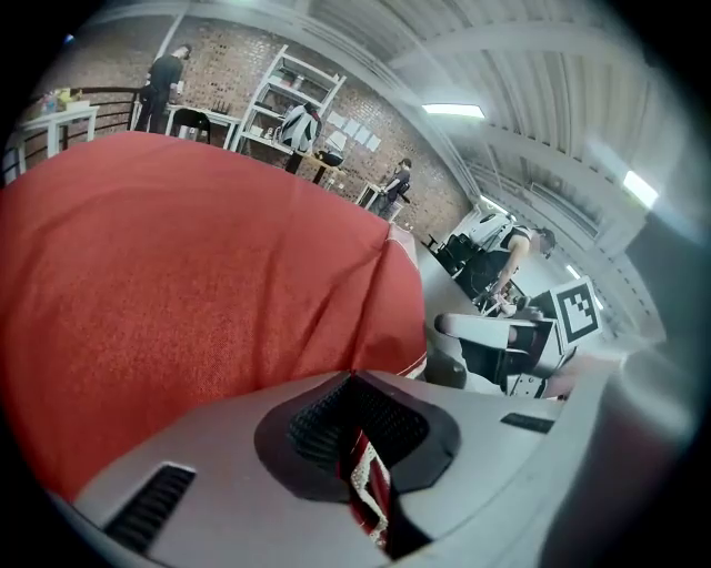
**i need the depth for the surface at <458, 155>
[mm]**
2939 millimetres

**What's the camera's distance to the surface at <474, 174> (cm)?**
343.4 centimetres

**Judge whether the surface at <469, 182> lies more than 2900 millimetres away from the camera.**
yes

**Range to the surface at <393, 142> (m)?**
2.868 metres

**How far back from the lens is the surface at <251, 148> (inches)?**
85.8 inches

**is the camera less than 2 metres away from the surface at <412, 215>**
no

